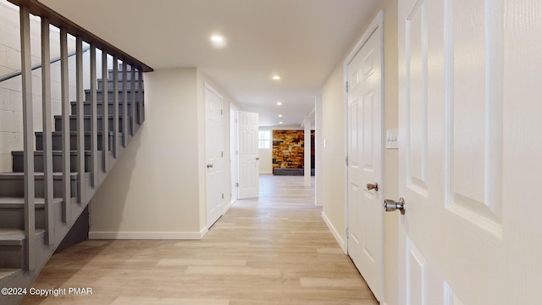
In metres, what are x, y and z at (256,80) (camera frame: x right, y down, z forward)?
(-0.22, -1.06, 3.74)

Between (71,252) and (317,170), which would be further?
(317,170)

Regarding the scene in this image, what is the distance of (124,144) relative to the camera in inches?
112

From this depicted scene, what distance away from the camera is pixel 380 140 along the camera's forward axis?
1748mm

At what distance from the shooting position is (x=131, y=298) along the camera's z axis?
1.91 m

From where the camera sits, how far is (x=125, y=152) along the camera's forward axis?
10.4 ft

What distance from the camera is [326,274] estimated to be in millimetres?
2238

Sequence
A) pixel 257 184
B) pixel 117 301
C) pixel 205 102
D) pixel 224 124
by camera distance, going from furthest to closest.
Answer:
pixel 257 184 > pixel 224 124 > pixel 205 102 > pixel 117 301

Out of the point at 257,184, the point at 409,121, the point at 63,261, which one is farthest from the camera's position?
the point at 257,184

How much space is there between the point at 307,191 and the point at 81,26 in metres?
5.47

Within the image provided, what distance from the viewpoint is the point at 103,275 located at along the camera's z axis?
88.8 inches

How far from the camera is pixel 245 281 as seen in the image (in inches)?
83.7

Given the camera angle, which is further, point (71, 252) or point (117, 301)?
point (71, 252)

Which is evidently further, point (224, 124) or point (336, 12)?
point (224, 124)

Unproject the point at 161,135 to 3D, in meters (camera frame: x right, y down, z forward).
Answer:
(-1.38, -0.21, 3.18)

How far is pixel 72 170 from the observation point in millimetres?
2389

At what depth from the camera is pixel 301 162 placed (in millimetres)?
11352

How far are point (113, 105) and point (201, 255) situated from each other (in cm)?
182

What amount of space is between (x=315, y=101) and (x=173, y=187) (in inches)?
125

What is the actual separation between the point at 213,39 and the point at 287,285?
2261 millimetres

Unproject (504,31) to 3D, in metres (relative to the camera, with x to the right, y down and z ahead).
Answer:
(0.34, -0.18, 0.37)

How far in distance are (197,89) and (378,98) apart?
223 cm

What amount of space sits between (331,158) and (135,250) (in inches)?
104
